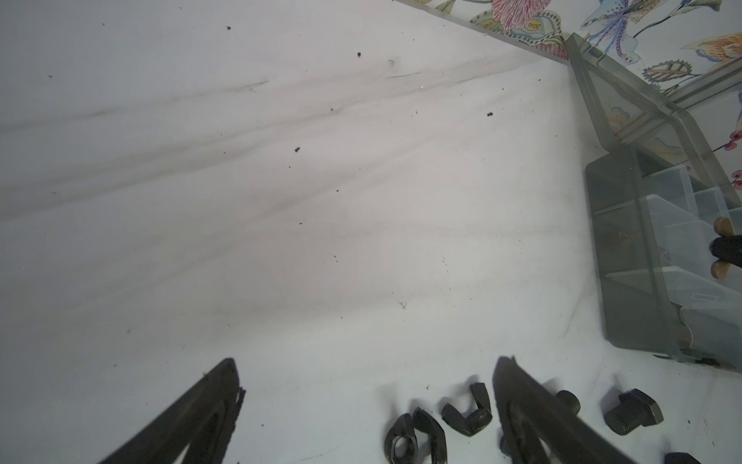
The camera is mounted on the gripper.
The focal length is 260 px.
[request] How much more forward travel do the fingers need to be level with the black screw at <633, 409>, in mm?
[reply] Approximately 66 millimeters
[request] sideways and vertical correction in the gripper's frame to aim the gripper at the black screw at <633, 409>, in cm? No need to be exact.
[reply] 22 centimeters right, 14 centimeters down
